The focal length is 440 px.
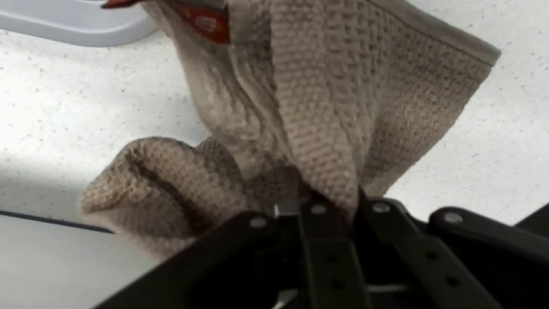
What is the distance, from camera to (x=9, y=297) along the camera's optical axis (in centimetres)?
32.6

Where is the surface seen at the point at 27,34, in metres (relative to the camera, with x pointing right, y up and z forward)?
(-0.137, 0.066, 0.231)

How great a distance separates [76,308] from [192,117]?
18.5cm

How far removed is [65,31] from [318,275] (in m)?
0.211

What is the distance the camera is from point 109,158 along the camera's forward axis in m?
0.332

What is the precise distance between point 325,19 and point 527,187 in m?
0.374

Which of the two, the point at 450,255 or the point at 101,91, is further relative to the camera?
the point at 101,91

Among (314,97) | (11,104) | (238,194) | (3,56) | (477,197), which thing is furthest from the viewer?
(477,197)

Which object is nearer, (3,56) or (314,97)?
(314,97)

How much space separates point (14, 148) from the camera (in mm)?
313

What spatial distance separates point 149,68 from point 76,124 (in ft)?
0.246

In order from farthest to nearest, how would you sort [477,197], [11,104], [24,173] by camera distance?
[477,197] > [24,173] > [11,104]

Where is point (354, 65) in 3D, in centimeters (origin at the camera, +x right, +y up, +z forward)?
(2.6, 2.9, 14.3)

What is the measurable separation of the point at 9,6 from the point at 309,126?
18.8cm

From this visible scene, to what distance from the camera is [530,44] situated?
0.302m

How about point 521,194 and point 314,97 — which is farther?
point 521,194

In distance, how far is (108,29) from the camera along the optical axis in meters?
0.237

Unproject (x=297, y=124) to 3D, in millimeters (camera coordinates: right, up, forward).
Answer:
(7, 10, 138)

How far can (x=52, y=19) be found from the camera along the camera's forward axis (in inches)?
9.04

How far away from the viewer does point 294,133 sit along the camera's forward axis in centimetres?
13.8

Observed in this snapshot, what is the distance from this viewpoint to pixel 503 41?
11.72 inches

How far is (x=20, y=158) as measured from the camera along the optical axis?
0.320 meters

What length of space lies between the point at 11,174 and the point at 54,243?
73mm
